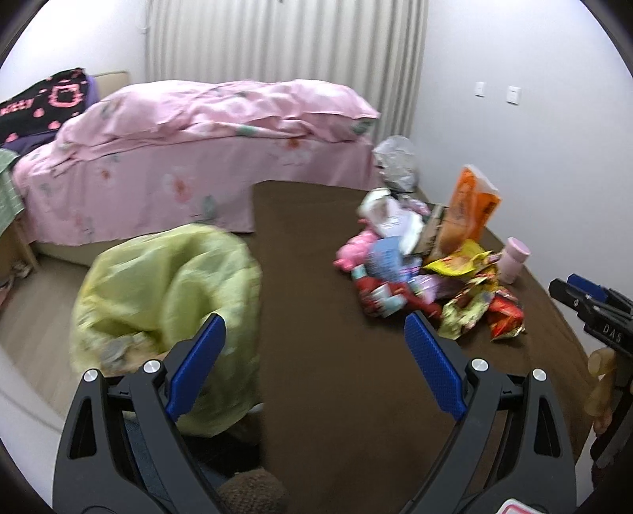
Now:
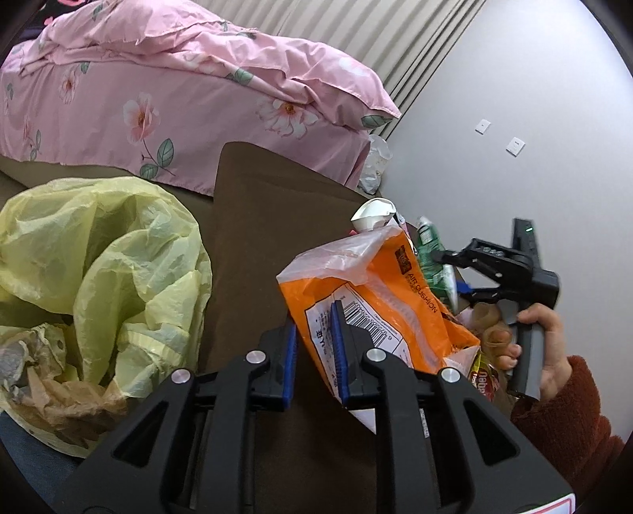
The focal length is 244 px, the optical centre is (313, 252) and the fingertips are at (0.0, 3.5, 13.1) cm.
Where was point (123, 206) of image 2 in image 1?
[187, 242]
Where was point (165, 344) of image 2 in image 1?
[232, 314]
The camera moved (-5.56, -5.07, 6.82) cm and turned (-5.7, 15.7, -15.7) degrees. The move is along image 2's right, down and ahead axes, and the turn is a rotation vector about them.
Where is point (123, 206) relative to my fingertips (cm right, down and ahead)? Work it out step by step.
Same point in image 1: (187, 242)
Lens distortion: too large to triangulate
Depth by eye: about 15.7 cm
Right of the camera: about -16.2 cm
Down from the camera: about -3.9 cm
From the fingertips = (right, down, depth) - fingertips = (-16.2, -3.9, 15.7) - (0.0, 3.5, 13.1) = (-16.2, -7.4, 2.6) cm
Would closing now pinch that exact spot? no
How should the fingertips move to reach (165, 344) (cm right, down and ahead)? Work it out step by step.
Same point in image 1: (232, 314)
Lens distortion: too large to triangulate
Depth by eye: about 12.1 cm
Right of the camera: about -9.1 cm
Down from the camera: about 5.6 cm
From the fingertips = (right, down, depth) - fingertips = (-9.1, 5.6, 12.1) - (0.0, 3.5, 13.1) = (-9.1, 2.1, -1.0) cm
Would closing now pinch that exact spot? no
